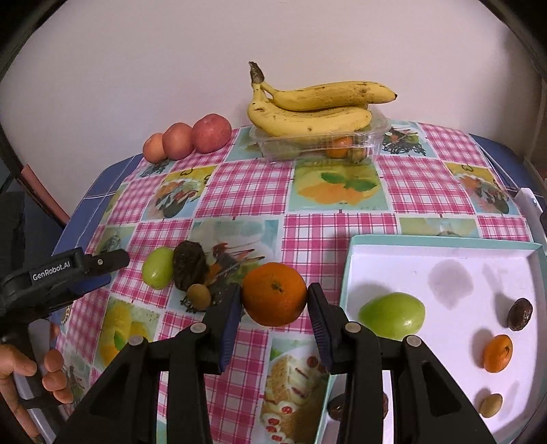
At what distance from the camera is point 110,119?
0.400 metres

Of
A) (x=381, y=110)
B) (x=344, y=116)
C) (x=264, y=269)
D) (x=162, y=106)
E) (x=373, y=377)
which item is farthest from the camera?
(x=162, y=106)

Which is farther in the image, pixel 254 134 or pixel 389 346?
pixel 254 134

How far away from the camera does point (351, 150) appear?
0.803ft

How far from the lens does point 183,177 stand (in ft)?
1.094

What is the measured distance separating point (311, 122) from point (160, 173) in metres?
0.316

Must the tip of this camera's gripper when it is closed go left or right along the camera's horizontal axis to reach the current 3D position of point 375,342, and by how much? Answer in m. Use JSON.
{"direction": "right", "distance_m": 0.038}

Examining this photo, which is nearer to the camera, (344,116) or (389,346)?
(389,346)

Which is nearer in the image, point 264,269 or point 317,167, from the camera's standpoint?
point 264,269

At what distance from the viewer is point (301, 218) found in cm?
22.3

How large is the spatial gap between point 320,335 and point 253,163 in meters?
0.280

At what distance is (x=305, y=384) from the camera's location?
137 mm

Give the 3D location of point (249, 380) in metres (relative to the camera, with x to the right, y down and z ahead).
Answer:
(-0.020, 0.125, 0.148)

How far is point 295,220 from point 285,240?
2.5cm

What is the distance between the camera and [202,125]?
329 mm

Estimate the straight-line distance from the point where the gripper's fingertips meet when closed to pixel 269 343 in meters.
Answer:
0.068

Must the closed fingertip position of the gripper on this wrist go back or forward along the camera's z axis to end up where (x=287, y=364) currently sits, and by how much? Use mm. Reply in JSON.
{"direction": "forward", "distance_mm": 22}

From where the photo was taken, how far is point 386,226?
192mm

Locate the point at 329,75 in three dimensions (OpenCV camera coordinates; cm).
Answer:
(10.0, -28.2, 28.2)

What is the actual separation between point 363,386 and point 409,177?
0.858 ft

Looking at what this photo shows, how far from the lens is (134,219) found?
1.003 ft

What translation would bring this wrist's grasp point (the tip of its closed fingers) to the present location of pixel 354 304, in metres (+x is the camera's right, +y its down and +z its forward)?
(0.069, 0.023, 0.033)

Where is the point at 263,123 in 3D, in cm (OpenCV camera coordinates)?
(-1.2, -14.1, 23.9)

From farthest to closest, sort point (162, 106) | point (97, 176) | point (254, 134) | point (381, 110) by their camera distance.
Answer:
point (97, 176), point (162, 106), point (381, 110), point (254, 134)

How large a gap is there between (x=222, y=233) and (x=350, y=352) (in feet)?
0.657

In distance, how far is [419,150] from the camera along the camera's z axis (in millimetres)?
256

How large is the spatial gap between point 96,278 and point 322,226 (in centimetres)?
26.2
